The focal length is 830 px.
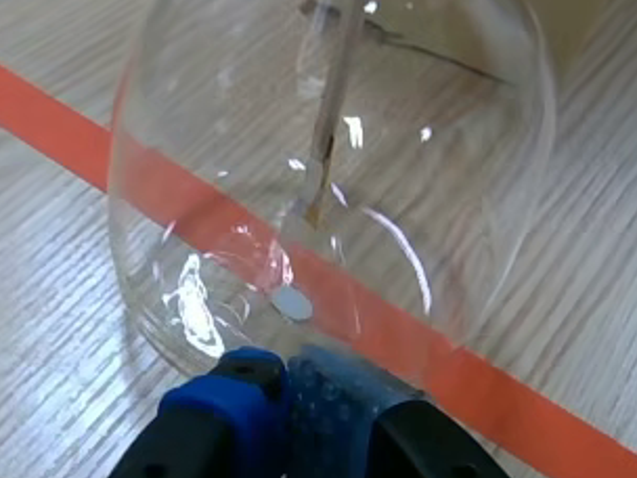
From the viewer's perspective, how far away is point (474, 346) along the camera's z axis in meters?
0.22

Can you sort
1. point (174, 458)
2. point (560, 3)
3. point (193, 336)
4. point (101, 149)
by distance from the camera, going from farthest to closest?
1. point (560, 3)
2. point (101, 149)
3. point (193, 336)
4. point (174, 458)

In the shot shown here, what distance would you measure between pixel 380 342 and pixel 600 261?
82mm

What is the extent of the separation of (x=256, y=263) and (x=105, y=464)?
60 mm

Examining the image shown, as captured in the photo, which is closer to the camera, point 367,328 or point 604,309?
point 367,328

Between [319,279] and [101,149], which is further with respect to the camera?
[101,149]

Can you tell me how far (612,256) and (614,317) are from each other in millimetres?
22

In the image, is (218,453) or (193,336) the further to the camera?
(193,336)

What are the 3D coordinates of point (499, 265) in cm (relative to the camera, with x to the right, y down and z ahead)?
(5.0, 0.8, 23.7)

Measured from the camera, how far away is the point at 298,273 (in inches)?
7.91

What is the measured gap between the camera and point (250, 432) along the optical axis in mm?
109

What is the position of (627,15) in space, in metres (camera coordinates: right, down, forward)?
(0.112, -0.081, 0.330)

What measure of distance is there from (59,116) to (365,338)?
0.12 m

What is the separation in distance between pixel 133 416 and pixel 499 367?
9.5 cm

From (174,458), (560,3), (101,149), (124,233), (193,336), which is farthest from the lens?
(560,3)

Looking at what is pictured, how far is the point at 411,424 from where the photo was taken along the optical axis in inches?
3.97

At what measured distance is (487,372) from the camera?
0.706ft

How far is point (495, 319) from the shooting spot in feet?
0.75

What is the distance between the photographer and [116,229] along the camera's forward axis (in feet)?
0.72

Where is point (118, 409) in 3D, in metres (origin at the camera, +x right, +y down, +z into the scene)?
(-0.048, 0.041, 0.191)

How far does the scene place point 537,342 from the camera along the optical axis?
224mm

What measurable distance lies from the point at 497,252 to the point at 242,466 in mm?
147

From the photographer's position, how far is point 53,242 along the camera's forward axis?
221 millimetres
